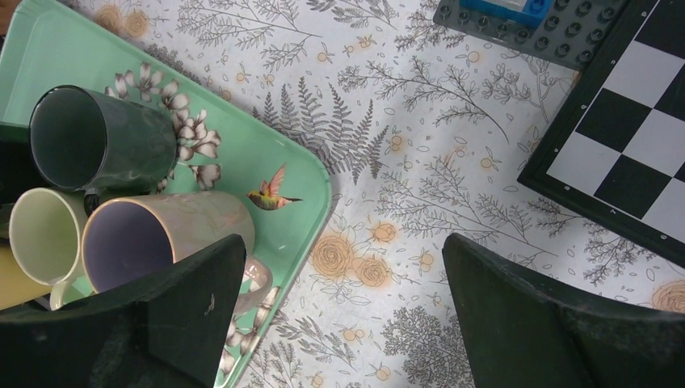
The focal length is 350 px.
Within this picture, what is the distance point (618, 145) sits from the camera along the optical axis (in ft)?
0.819

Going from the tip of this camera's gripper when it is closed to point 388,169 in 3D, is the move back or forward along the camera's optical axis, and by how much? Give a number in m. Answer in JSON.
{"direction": "forward", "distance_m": 0.167}

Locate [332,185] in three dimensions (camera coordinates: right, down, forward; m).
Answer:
(-0.013, -0.012, 0.332)

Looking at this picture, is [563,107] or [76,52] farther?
[76,52]

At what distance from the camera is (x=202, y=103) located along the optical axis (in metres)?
0.361

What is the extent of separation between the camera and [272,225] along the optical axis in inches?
13.65

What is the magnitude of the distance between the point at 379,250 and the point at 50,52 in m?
0.453

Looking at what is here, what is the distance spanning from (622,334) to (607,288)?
28.2cm

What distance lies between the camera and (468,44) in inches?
11.51

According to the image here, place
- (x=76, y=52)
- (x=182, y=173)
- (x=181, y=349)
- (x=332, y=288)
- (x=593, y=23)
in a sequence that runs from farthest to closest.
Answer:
(x=76, y=52) → (x=182, y=173) → (x=332, y=288) → (x=593, y=23) → (x=181, y=349)

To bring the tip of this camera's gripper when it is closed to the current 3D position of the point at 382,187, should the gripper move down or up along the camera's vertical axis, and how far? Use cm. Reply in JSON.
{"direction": "up", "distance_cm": 2.8}

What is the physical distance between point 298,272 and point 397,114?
0.178 meters

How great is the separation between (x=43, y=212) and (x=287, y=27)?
29.2 cm

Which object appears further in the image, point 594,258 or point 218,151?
point 218,151

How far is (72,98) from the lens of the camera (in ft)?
0.998

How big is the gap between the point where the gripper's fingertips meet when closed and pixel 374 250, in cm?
18.0

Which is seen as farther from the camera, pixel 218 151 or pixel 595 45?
pixel 218 151

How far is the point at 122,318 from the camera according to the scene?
6.8cm

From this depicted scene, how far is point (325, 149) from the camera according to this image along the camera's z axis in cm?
33.1

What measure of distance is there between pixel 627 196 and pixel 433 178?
14.0cm

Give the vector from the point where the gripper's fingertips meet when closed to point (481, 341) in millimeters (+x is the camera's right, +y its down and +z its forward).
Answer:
(43, 27, -40)

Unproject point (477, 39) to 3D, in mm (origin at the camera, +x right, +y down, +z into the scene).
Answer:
(110, -133, 290)

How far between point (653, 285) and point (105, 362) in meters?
0.349

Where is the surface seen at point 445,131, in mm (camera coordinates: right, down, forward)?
(86, -58, 301)

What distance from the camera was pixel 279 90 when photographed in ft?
1.118

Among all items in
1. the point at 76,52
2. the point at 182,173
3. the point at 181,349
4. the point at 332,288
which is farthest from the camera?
the point at 76,52

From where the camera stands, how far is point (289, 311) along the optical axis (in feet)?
1.156
